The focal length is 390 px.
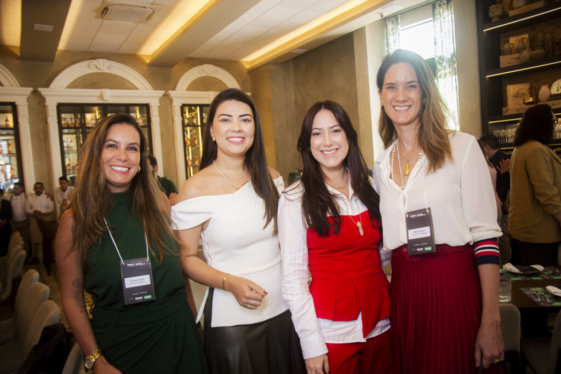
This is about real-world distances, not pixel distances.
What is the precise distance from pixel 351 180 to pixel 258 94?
28.5ft

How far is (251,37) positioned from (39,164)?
17.0 ft

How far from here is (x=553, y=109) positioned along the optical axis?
4.76 metres

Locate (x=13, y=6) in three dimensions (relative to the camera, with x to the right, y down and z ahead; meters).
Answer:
(-4.20, -2.84, 6.07)

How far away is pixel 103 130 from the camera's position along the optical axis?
150 centimetres

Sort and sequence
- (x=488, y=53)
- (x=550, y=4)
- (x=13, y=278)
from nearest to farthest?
(x=13, y=278) → (x=550, y=4) → (x=488, y=53)

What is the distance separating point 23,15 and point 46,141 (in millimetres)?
3362

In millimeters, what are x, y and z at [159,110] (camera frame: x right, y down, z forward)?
(-2872, -1802, 9141)

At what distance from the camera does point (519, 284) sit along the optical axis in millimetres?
2430

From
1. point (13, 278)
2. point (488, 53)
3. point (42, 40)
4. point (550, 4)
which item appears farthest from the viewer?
point (42, 40)

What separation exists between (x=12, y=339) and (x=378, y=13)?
6544 mm

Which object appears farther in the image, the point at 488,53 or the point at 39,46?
the point at 39,46

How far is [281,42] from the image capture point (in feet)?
29.1

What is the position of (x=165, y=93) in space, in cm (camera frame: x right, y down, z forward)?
(-273, -222, 920)

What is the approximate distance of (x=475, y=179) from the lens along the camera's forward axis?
4.48 feet

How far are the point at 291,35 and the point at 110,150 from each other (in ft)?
25.0

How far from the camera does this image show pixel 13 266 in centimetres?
361

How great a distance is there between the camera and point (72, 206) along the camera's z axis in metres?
1.45

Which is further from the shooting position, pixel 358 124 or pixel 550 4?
pixel 358 124

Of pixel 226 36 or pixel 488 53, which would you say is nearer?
pixel 488 53

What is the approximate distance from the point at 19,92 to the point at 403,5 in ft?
24.3

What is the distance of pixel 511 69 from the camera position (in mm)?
5105

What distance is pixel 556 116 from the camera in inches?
191
